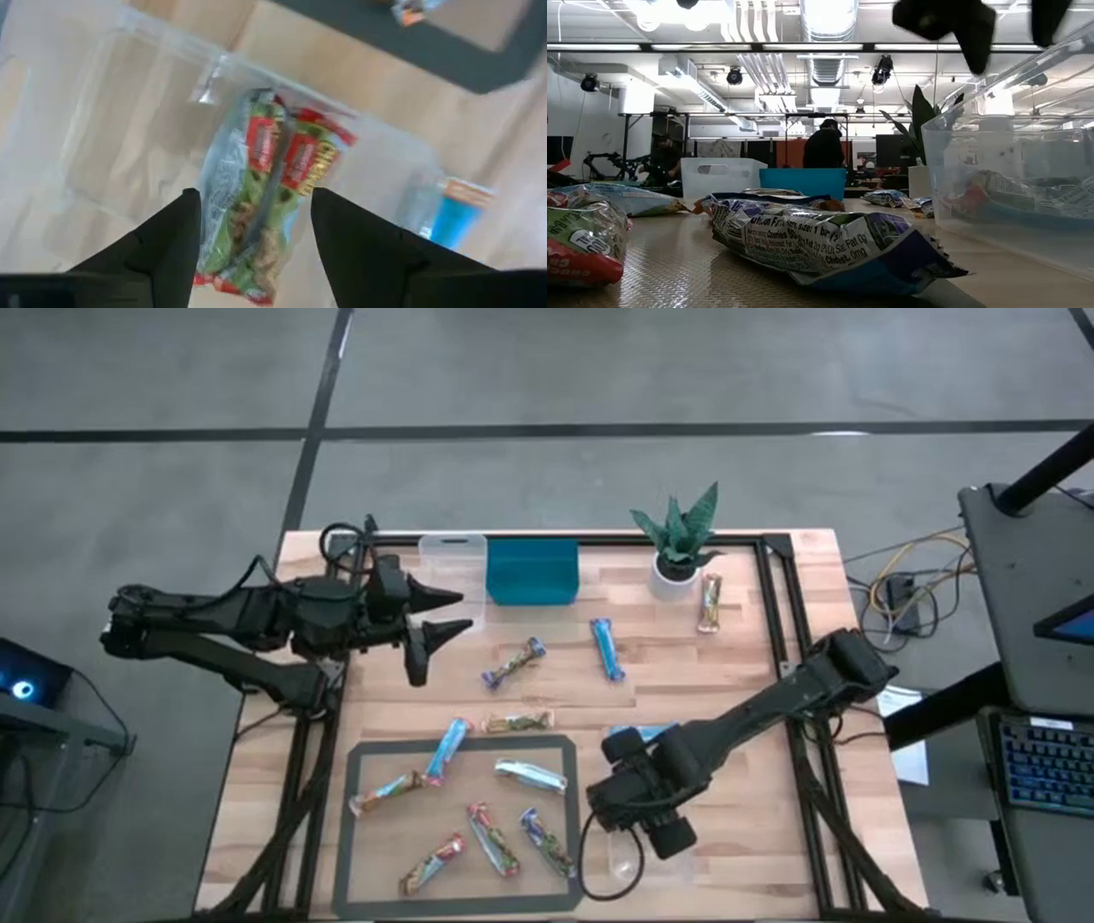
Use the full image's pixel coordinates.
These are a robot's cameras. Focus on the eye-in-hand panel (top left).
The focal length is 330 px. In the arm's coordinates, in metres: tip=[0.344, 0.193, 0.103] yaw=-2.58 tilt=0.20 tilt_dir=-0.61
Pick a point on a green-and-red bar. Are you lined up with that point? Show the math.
Green-and-red bar: at (272, 197)
Going straight down, the gripper lands at: (261, 159)
Offset right in the picture: about 0.006 m
Offset up in the picture: about -0.023 m
Picture right, in the arm's axes = (cos(yaw), sin(yaw)) = (cos(-2.58), sin(-2.58)) = (-0.846, -0.533)
Picture up, in the arm's axes = (-sin(yaw), cos(yaw)) = (0.533, -0.846)
Move = offset right * picture right + offset up * picture up = 0.006 * (-0.846, -0.533) + (-0.023) * (0.533, -0.846) = (-0.017, 0.016) m
Target = tip + move = (0.344, 0.193) + (-0.017, 0.016) = (0.327, 0.209) m
Distance to move = sqrt((-0.017)^2 + 0.016^2) = 0.023 m
Lined up (within 0.02 m)? 0.023 >= 0.02, so no
